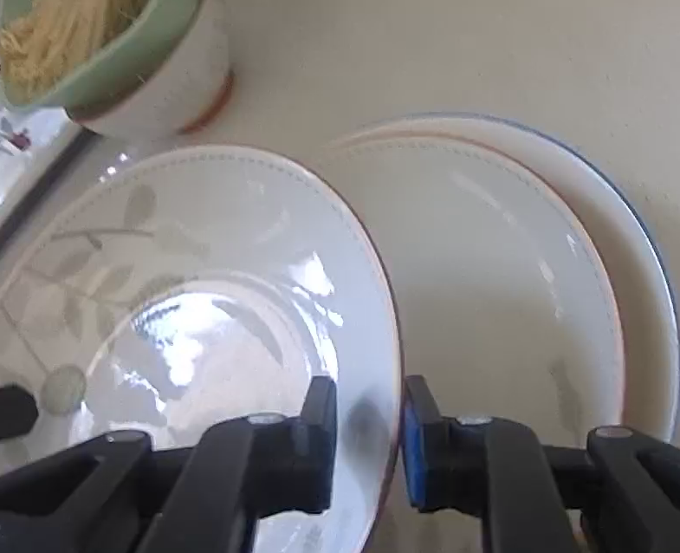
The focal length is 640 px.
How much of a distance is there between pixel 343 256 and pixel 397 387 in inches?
1.69

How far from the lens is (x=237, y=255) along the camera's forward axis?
190 mm

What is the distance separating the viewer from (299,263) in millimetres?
176

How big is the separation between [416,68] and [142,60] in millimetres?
135

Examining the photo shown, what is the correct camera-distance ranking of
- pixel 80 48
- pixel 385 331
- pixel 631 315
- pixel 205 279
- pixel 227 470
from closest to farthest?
pixel 227 470
pixel 385 331
pixel 631 315
pixel 205 279
pixel 80 48

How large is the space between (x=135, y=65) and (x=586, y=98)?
0.212m

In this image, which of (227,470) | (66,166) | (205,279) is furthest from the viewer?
(66,166)

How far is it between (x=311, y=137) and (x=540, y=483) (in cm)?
26.3

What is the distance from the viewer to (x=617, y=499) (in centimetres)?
7.4

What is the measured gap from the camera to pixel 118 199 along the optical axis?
0.667ft

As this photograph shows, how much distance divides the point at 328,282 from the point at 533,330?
80mm

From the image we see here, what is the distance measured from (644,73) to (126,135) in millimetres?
267

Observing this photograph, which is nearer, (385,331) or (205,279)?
(385,331)

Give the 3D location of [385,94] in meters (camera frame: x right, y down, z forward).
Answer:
(0.022, -0.088, 0.302)

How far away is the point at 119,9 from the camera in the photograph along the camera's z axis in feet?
0.952

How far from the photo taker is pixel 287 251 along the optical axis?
17.9 centimetres

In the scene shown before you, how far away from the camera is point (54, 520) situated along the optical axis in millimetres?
65

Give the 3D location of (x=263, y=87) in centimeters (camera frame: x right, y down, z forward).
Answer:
(-4.4, -10.8, 35.5)

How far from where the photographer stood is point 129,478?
0.080m

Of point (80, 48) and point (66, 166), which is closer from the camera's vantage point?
point (80, 48)

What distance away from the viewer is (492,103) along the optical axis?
10.46 inches

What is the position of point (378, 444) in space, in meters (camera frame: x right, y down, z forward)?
(0.008, 0.035, 0.132)

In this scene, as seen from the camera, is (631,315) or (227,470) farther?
(631,315)
